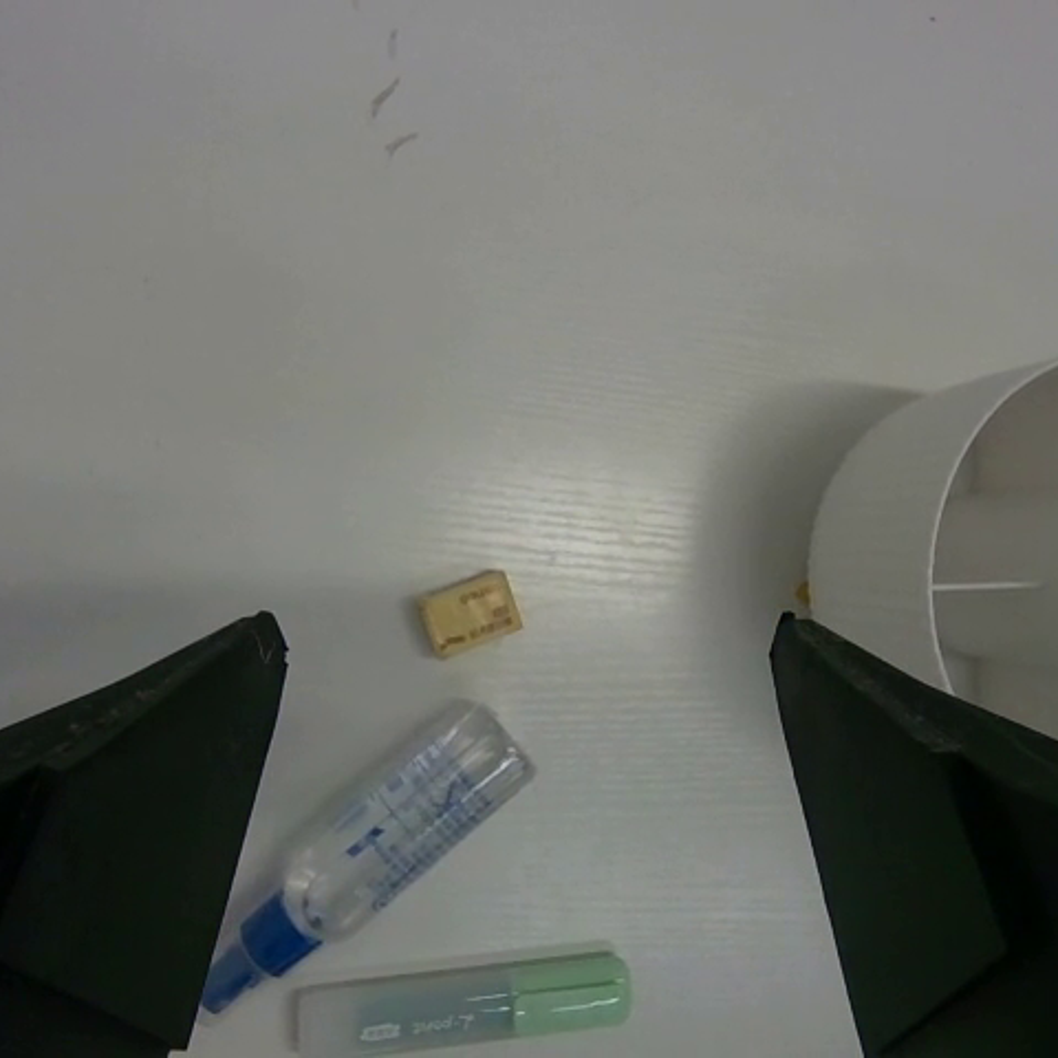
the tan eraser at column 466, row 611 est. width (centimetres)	2
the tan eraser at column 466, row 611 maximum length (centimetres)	3
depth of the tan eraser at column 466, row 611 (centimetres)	30
